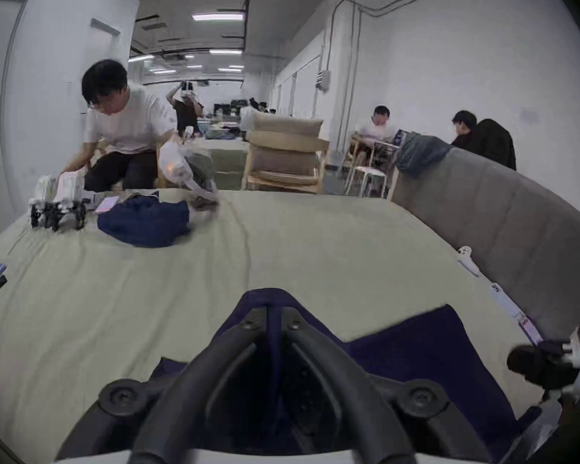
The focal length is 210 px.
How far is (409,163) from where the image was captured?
32.66 inches

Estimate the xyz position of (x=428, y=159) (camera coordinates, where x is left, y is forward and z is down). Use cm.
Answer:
(-61.2, 75.9, -30.8)

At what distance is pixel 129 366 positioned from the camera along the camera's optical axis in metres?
0.20

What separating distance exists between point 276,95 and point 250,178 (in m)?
6.56

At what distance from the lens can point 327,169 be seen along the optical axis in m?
3.62

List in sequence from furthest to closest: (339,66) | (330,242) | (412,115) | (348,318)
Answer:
(339,66) → (412,115) → (330,242) → (348,318)

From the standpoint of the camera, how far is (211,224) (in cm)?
60.1

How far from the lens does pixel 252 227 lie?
0.62m

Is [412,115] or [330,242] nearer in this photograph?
[330,242]

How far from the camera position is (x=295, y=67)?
4.98m

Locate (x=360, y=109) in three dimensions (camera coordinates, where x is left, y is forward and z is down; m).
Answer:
(-1.261, 3.113, -2.102)

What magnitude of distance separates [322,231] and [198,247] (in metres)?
0.37

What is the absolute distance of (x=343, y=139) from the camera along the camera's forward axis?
3.39m

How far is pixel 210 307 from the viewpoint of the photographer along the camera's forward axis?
0.34 m

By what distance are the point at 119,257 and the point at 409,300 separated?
698 mm

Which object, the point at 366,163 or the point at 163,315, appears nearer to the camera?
the point at 163,315

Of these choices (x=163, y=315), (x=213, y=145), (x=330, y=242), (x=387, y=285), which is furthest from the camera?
(x=213, y=145)

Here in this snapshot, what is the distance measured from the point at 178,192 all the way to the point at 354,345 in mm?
838

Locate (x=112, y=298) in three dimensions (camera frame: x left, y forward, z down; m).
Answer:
(0.341, 0.297, 0.134)

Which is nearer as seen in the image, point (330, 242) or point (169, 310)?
point (169, 310)

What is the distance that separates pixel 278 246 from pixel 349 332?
0.29 m

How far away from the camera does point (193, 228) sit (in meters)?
0.56

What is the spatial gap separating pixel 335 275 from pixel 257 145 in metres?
1.00
